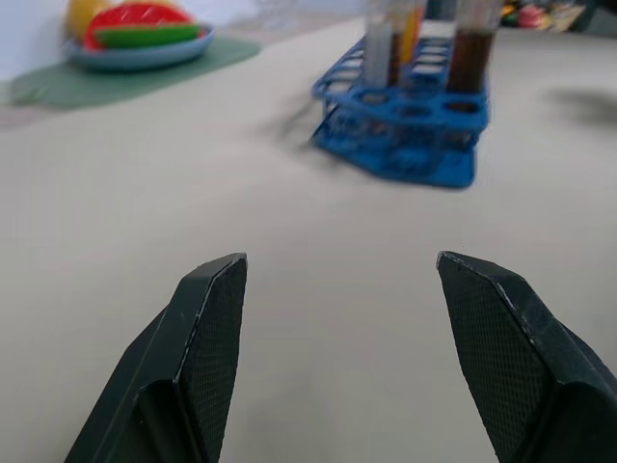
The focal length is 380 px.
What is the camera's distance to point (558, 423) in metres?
0.060

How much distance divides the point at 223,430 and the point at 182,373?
0.025m

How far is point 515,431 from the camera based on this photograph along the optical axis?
0.067 metres

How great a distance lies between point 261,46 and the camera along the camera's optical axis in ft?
1.895

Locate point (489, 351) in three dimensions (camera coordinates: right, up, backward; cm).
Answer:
(3.6, -2.4, -7.6)

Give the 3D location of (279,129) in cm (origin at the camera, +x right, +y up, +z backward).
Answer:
(-2.7, 9.2, -34.0)

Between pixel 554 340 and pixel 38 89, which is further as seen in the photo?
pixel 38 89

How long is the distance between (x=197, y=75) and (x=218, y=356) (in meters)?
0.469

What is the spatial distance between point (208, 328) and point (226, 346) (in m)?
0.012

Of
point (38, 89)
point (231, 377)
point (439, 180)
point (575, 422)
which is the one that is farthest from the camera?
point (38, 89)

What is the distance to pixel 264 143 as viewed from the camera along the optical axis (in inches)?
12.63

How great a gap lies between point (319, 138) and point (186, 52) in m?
0.268

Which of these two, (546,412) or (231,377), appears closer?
(546,412)

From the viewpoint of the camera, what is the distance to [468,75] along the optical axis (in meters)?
0.285

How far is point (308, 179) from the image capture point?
0.903 ft

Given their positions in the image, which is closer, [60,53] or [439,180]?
[439,180]

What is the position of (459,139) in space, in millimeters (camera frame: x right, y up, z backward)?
(116, 73, -295)

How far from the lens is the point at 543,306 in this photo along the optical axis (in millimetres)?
69

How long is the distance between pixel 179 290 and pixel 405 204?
199mm

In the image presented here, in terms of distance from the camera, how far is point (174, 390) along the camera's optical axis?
2.29 inches

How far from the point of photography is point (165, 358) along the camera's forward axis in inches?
2.41

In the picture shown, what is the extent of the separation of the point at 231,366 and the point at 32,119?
414 millimetres

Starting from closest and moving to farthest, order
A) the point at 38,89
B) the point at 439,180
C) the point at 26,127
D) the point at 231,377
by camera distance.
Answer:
the point at 231,377
the point at 439,180
the point at 26,127
the point at 38,89
